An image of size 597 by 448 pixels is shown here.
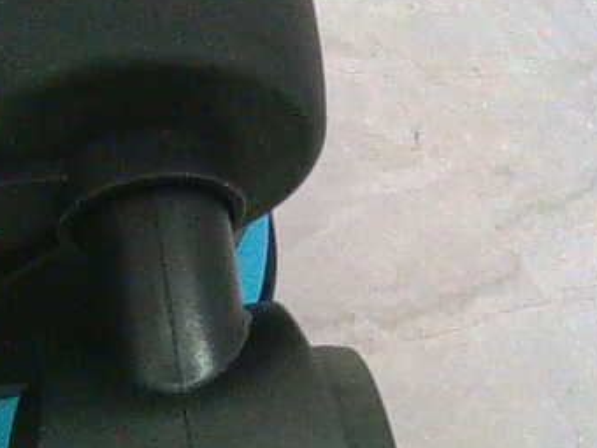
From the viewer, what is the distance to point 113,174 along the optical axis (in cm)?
6.3

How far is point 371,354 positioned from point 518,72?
0.194m

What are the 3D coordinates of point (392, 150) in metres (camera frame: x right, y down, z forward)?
(0.049, -0.039, 0.376)

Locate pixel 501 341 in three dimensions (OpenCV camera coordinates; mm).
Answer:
(102, 60, 361)

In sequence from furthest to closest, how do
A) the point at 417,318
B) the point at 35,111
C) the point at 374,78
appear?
the point at 374,78 → the point at 417,318 → the point at 35,111

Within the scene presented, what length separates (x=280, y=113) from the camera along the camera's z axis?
72mm

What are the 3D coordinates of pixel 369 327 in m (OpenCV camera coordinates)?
(0.034, 0.051, 0.341)

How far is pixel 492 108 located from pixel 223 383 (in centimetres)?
37.0

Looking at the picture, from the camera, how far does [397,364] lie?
0.339 metres

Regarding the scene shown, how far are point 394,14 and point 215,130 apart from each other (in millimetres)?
357

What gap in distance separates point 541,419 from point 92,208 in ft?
1.107

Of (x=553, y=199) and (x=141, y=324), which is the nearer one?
(x=141, y=324)

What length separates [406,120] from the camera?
1.264 feet

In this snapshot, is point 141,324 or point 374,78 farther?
point 374,78

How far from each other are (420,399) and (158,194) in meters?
0.295

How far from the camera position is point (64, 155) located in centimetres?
6.4

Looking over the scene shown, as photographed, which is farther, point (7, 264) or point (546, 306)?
point (546, 306)

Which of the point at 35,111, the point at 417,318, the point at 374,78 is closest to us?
the point at 35,111

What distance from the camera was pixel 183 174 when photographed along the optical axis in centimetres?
6.5

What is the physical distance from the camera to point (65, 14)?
5.8 centimetres

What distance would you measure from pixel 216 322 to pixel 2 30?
32mm

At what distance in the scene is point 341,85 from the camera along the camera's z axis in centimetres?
37.9

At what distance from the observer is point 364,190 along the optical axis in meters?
0.363
